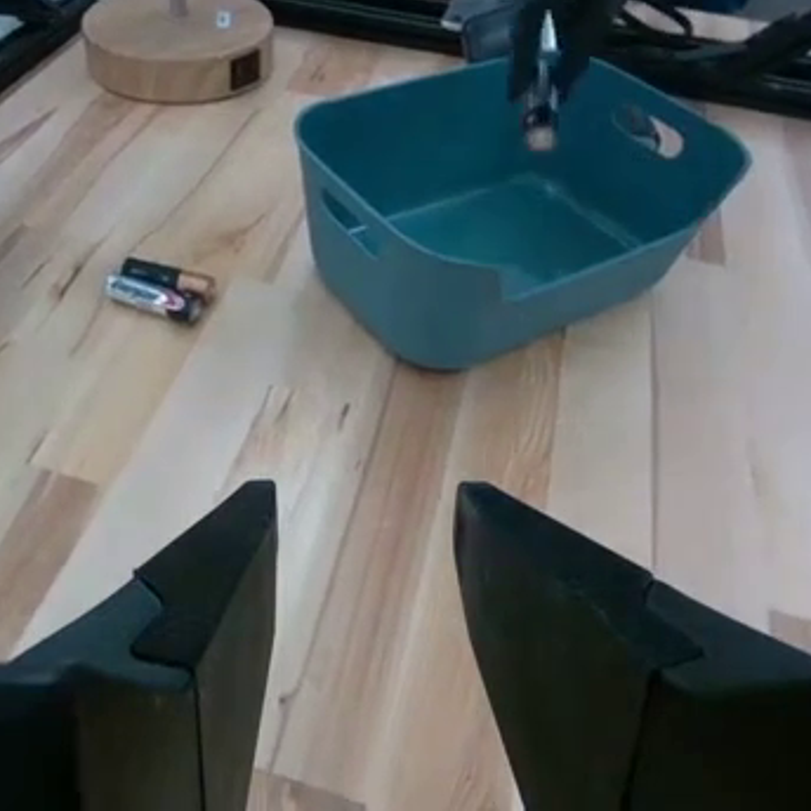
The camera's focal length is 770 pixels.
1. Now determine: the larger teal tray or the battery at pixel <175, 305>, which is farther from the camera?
The larger teal tray.
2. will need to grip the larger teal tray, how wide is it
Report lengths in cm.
21.6 centimeters.
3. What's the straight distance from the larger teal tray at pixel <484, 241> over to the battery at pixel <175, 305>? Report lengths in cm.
18.1 centimeters.
